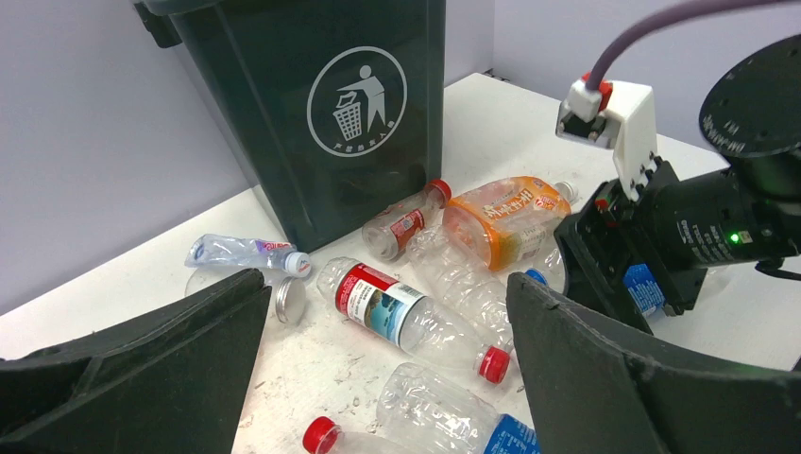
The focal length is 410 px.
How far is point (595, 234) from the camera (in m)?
0.25
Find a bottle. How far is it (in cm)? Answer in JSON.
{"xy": [413, 321], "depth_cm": 41.4}
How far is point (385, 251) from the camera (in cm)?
52.9
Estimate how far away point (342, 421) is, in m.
0.41
